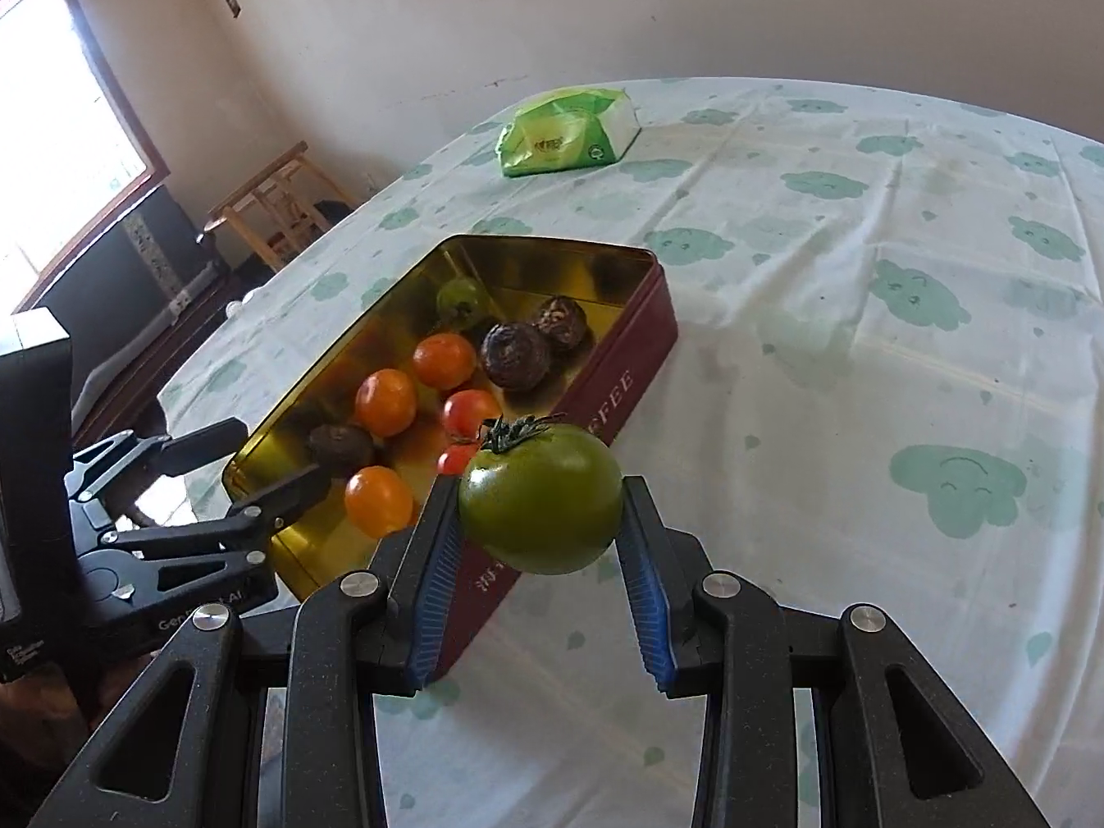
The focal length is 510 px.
measured distance the green tomato at (541, 491) to the green tissue pack at (564, 129) (cm): 44.1
estimated width of the green tomato at (541, 491) (cm): 3.5
farther of the gold tray and the green tissue pack: green tissue pack
